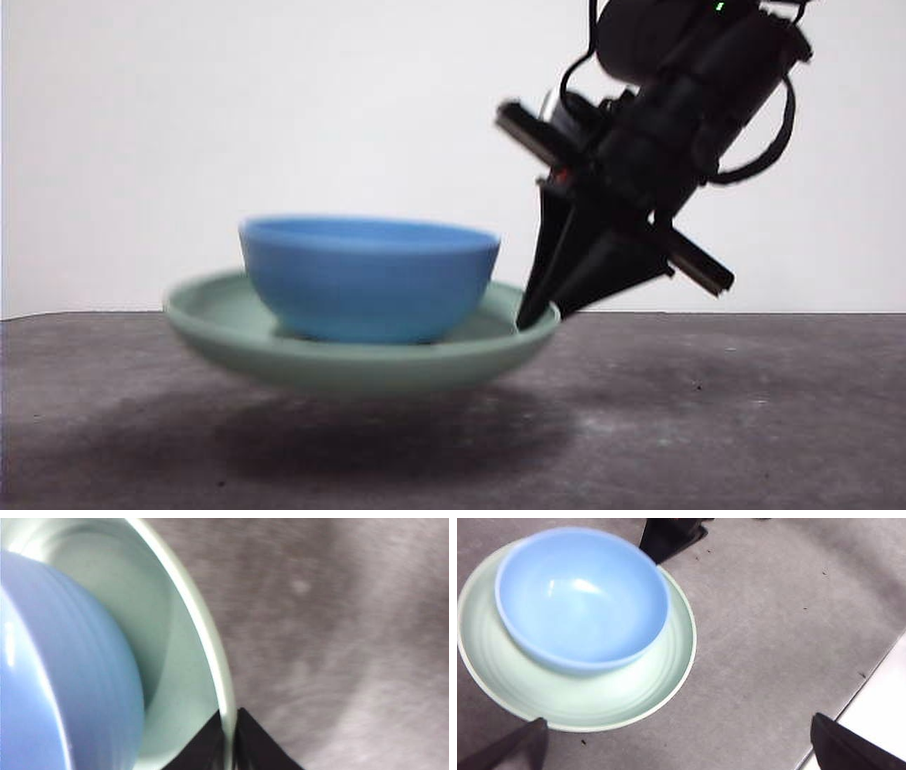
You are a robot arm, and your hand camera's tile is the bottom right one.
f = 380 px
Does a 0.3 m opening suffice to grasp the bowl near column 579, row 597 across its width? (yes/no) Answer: yes
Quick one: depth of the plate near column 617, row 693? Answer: The camera's distance to the plate near column 617, row 693 comes out to 0.301 m.
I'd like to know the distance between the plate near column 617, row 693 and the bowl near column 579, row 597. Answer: Straight-line distance, the plate near column 617, row 693 to the bowl near column 579, row 597: 0.090 m.
